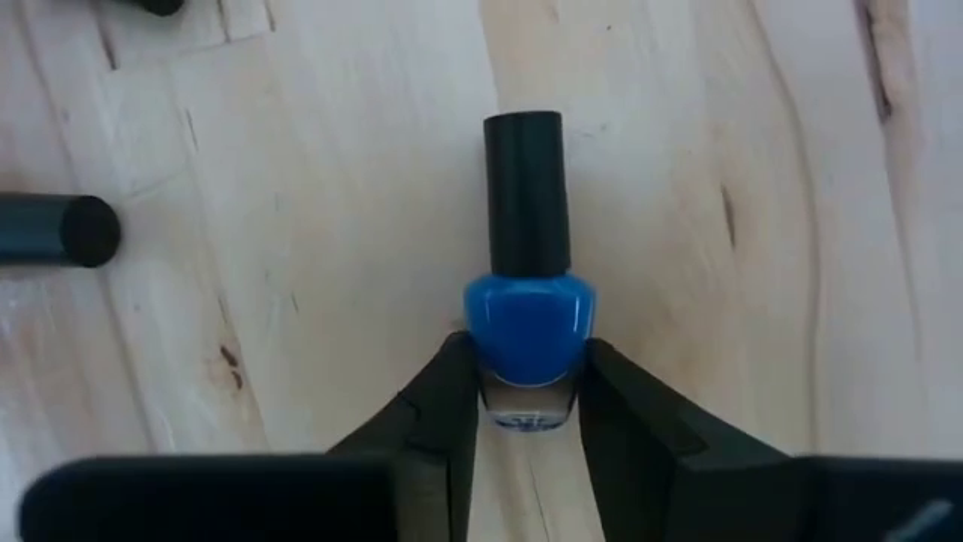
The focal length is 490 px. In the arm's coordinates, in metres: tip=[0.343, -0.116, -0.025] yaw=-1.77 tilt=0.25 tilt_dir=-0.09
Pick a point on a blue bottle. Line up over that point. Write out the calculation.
Blue bottle: pixel (530, 303)
Going straight down, the gripper lands at: (529, 354)
Offset right in the image ≈ -0.002 m
Offset up in the image ≈ 0.016 m
Image right, in the arm's axes = (cos(yaw), sin(yaw)) = (cos(-1.77), sin(-1.77)) = (-0.198, -0.980)
Image up, in the arm's axes = (-sin(yaw), cos(yaw)) = (0.980, -0.198)
Move = offset right · image right + offset up · image up = -0.002 · (-0.198, -0.980) + 0.016 · (0.980, -0.198) = (0.016, -0.001) m
Goal = tip + move = (0.343, -0.116) + (0.016, -0.001) = (0.359, -0.117) m
Distance to move = √(0.016² + (-0.001)²) = 0.016 m
Lined up already (within 0.02 m)? 0.016 < 0.02, so yes
